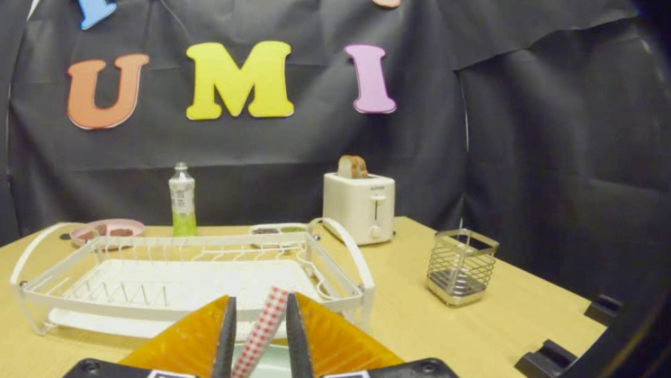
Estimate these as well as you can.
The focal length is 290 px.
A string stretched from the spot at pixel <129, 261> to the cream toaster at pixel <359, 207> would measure 50.1 centimeters.
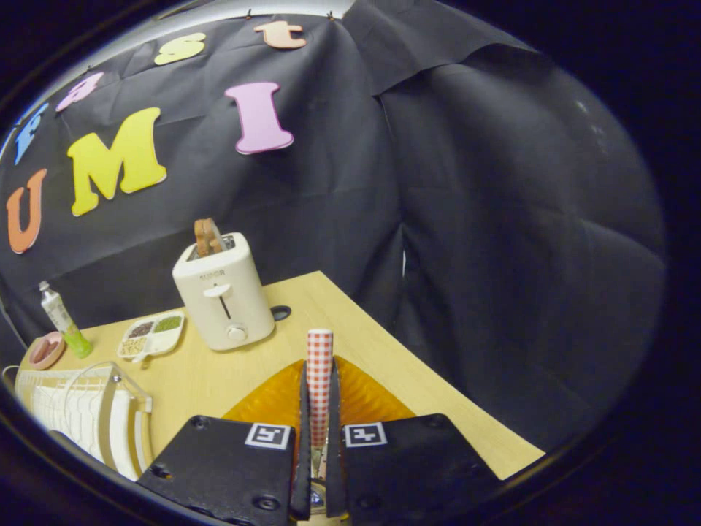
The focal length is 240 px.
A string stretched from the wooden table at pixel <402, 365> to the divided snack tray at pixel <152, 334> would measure 47.2 centimeters.
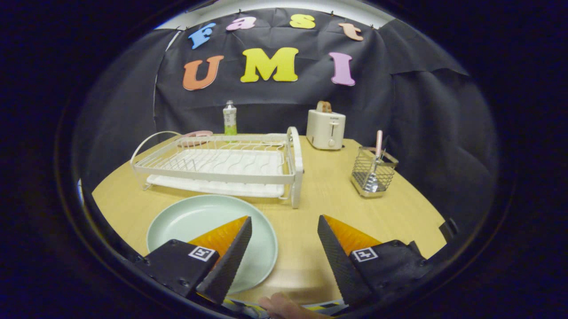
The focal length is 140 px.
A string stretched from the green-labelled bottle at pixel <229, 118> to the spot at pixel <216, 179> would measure 45.7 centimeters.
